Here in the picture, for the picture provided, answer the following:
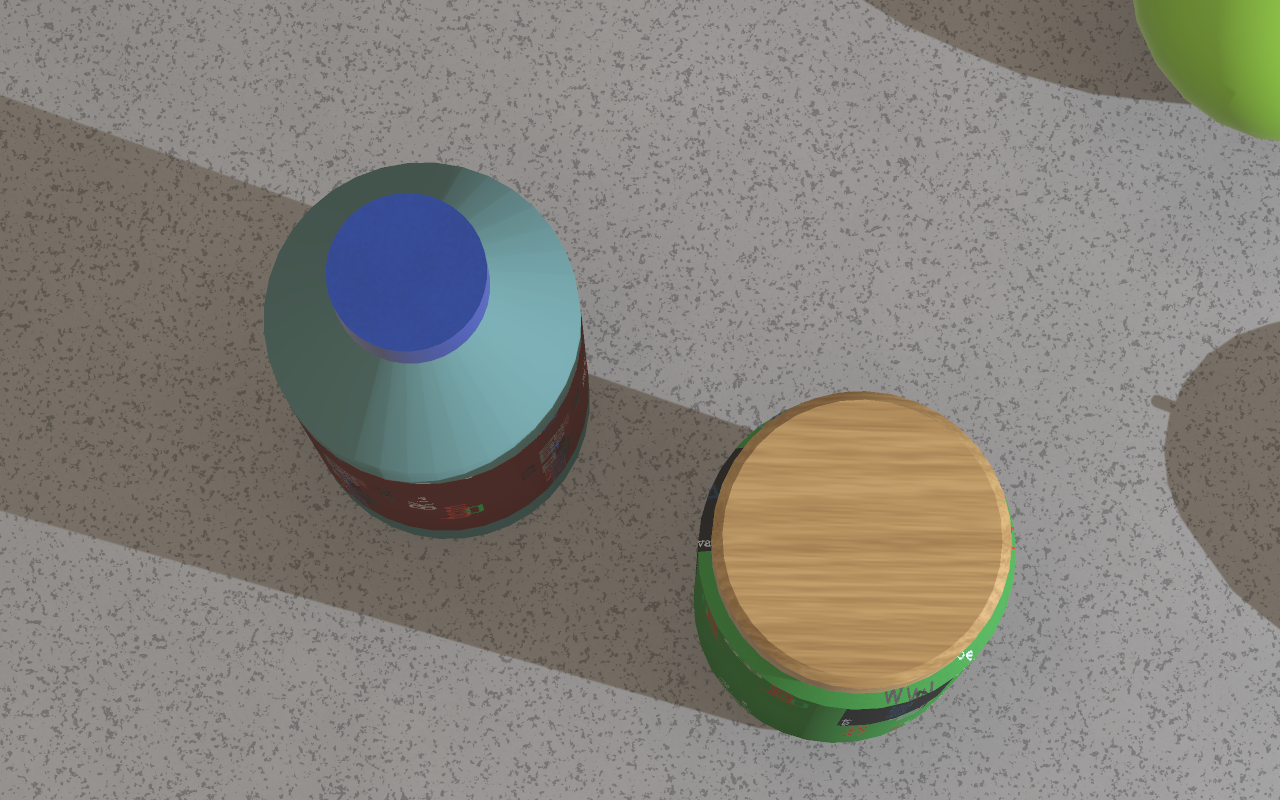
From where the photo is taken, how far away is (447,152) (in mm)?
838

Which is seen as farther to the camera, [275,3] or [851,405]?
[275,3]

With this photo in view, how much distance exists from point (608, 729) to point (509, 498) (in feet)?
0.210

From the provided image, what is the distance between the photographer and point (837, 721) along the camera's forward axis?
752mm

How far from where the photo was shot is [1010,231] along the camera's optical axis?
2.738 feet

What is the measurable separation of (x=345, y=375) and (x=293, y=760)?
0.139 metres

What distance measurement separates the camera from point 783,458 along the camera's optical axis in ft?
2.320

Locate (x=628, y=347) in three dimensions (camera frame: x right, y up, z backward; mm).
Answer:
(-3, 12, -831)

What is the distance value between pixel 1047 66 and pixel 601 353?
0.121 meters

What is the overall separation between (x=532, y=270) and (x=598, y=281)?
4.63 inches

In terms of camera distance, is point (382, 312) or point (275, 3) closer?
point (382, 312)

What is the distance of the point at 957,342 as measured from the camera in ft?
2.725

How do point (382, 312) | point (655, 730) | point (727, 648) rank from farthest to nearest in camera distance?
point (655, 730) > point (727, 648) > point (382, 312)

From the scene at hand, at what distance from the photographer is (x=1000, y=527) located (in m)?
0.705

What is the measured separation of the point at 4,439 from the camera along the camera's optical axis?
82.8cm

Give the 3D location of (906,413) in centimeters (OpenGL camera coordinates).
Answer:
(5.1, -0.3, -70.8)

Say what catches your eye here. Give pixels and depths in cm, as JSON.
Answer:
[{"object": "bottle", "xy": [432, 347], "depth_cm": 68.2}]

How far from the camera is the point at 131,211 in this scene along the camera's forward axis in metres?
0.836
